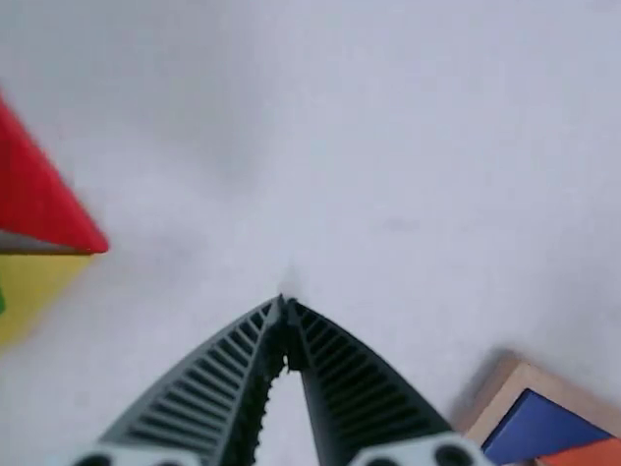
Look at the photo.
Question: So how far away from us is pixel [262, 208] in this picture?
[A] 156 mm
[B] 335 mm
Answer: [A]

Question: Q: distance between pixel [518, 267] and the white counter at [389, 145]?
[A] 39 mm
[B] 121 mm
[C] 69 mm
[D] 22 mm
Answer: [C]

Question: Report the depth value at the white counter at [389, 145].
[A] 103 mm
[B] 222 mm
[C] 152 mm
[D] 70 mm
Answer: [C]

Question: If I'm looking through this camera, how far away is pixel [496, 240]?
[A] 409 mm
[B] 163 mm
[C] 103 mm
[D] 258 mm
Answer: [B]

